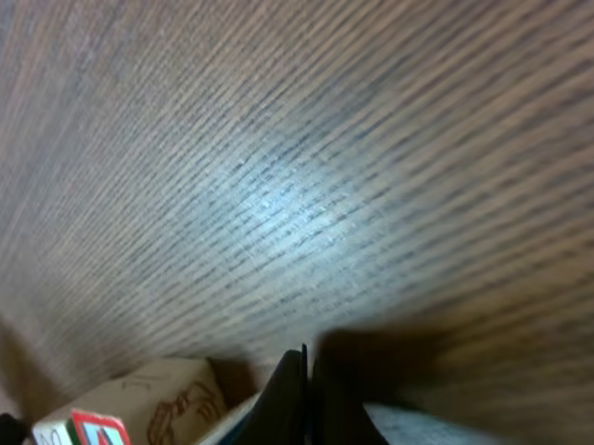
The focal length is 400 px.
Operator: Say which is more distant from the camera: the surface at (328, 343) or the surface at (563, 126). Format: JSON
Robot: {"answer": "surface at (328, 343)"}
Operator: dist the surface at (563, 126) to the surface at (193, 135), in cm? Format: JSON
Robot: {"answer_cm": 8.0}
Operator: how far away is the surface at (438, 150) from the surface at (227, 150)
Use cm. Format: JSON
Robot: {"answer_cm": 5.1}
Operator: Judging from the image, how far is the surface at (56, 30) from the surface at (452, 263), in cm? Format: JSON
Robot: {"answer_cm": 13.4}
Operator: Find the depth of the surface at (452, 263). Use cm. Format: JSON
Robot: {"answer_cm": 7.3}
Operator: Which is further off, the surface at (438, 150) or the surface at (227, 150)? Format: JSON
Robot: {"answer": "surface at (227, 150)"}
